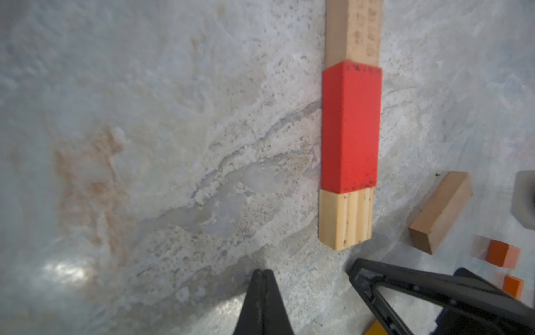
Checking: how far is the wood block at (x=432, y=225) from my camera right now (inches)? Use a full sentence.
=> The camera is separated from the wood block at (x=432, y=225) by 5.8 in.
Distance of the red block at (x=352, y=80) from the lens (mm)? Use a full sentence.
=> The red block at (x=352, y=80) sits 88 mm from the camera.
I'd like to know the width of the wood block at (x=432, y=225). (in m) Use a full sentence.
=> Edge to edge, the wood block at (x=432, y=225) spans 0.028 m.
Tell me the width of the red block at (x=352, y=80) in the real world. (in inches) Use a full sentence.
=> The span of the red block at (x=352, y=80) from edge to edge is 1.2 in.
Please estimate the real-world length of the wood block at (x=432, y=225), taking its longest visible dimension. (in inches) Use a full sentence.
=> The estimated length of the wood block at (x=432, y=225) is 3.0 in.
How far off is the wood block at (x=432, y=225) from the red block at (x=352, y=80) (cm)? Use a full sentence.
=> The straight-line distance between the red block at (x=352, y=80) and the wood block at (x=432, y=225) is 13.4 cm.
